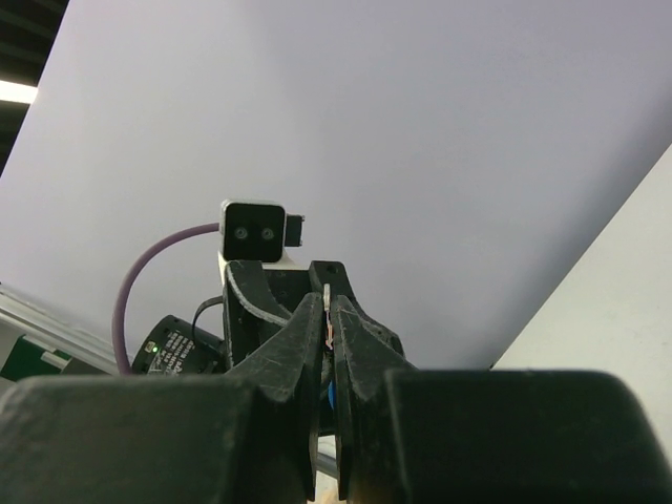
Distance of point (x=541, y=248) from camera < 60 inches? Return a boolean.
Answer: true
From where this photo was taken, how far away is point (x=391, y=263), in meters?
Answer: Looking through the camera, point (x=391, y=263) is about 0.76 meters away.
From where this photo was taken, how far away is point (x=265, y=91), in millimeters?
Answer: The camera sees point (x=265, y=91) at a depth of 660 millimeters.
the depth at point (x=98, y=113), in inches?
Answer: Relative to the camera, point (x=98, y=113) sits at a depth of 26 inches.
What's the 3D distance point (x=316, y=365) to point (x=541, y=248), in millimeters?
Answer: A straight line from point (x=316, y=365) to point (x=541, y=248) would be 768 millimeters long.
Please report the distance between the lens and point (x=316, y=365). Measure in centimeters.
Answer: The distance between the lens and point (x=316, y=365) is 10 centimeters.
